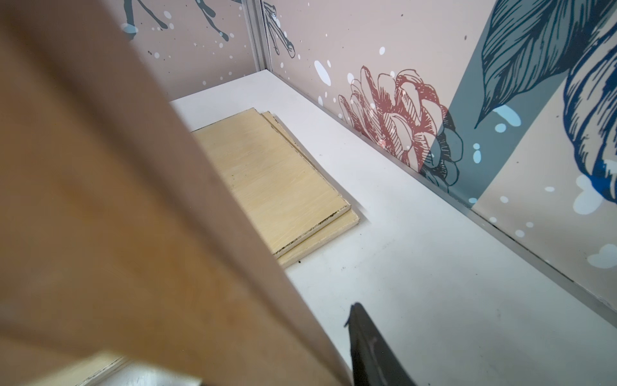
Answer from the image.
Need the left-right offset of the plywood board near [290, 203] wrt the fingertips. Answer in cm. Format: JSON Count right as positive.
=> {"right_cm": -2.4}
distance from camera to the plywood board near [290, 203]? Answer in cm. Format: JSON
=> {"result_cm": 28.3}
